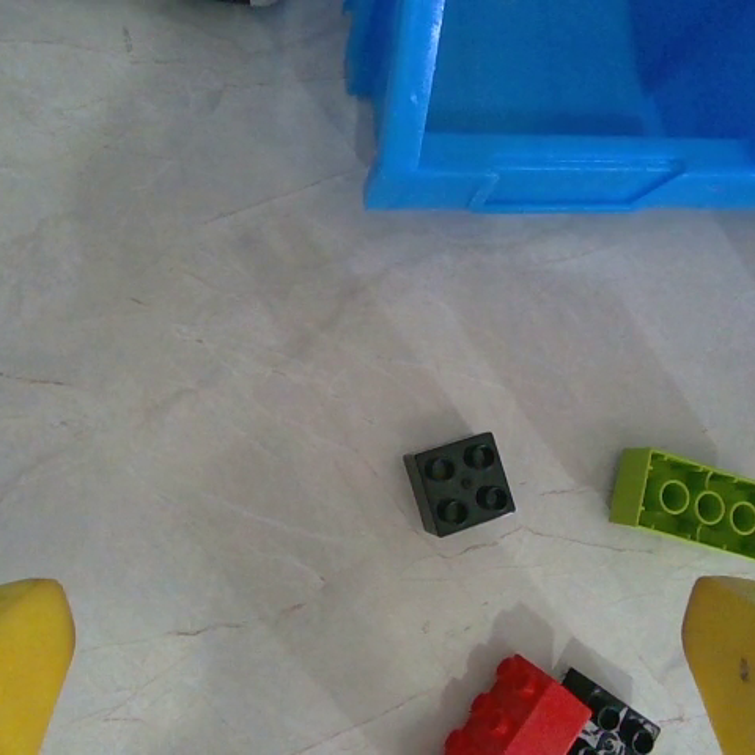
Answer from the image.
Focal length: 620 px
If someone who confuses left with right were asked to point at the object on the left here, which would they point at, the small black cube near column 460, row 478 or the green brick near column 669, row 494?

the green brick

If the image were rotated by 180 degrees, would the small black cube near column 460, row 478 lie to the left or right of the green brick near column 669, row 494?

right

